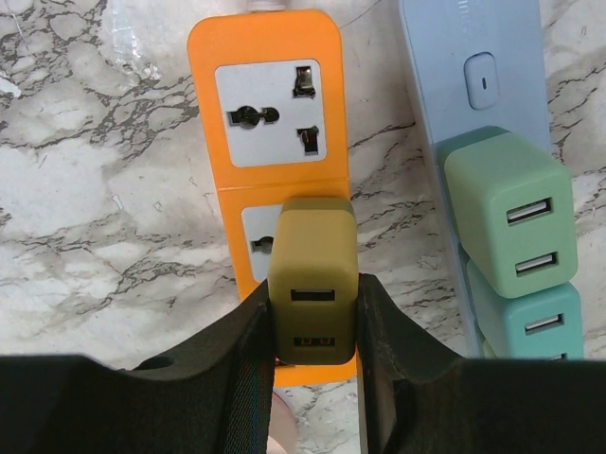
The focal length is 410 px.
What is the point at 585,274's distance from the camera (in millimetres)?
202

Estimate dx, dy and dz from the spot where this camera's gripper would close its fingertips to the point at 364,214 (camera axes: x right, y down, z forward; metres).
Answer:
(0.022, -0.026, 0.040)

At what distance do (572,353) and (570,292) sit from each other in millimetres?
25

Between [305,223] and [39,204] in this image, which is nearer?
[305,223]

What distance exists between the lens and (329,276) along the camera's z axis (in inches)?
4.59

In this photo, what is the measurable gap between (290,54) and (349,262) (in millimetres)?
68

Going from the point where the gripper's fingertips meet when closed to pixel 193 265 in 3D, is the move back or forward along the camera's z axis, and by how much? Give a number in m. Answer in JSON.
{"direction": "forward", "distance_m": 0.054}

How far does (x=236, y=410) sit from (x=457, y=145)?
112 millimetres

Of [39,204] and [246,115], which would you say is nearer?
[246,115]

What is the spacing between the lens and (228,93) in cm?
13.6

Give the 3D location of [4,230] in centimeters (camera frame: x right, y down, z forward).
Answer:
(-13.4, 0.2, 19.6)

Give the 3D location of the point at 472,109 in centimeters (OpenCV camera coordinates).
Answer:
(5.9, -4.1, 13.9)

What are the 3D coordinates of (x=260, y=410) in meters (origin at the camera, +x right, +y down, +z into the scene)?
(-0.010, 0.045, 0.101)

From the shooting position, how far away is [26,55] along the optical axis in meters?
0.16

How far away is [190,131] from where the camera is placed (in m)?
0.17

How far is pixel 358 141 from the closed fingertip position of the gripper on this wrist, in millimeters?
64

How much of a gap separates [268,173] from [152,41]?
0.221ft

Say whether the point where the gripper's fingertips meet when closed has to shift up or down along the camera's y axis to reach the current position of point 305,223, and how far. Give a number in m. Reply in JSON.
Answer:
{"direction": "up", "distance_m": 0.021}

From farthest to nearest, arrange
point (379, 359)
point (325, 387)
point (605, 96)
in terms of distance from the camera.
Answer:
point (325, 387), point (605, 96), point (379, 359)

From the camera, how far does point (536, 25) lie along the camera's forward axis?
127mm

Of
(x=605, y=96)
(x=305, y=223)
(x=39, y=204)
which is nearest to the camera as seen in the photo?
(x=305, y=223)

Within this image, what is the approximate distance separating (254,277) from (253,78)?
7.6 centimetres

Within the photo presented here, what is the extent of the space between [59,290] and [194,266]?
69mm

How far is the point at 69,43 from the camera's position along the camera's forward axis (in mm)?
160

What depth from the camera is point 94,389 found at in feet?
0.12

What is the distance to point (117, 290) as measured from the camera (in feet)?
0.69

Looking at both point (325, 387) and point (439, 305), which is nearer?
point (439, 305)
